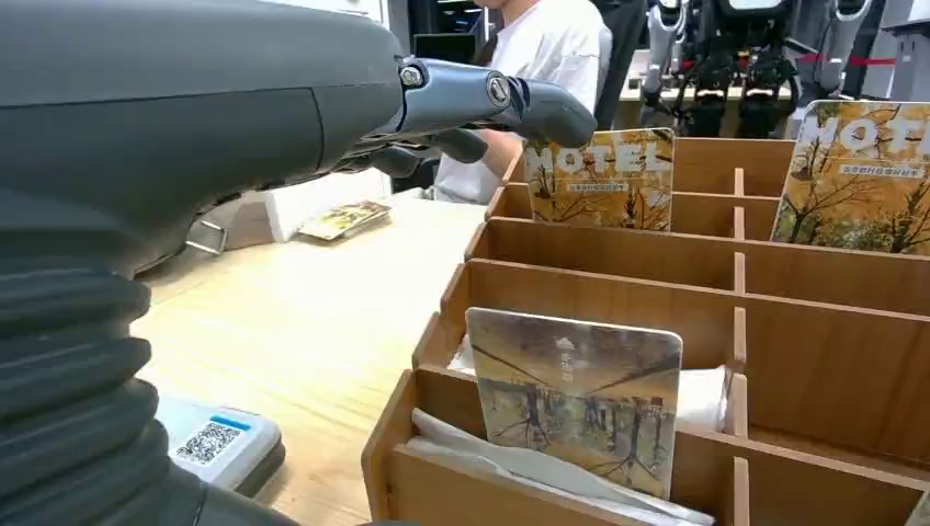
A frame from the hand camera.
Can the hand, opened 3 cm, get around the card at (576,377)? Nope
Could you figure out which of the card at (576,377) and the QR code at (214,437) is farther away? The QR code
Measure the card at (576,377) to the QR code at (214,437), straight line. About 0.168 m
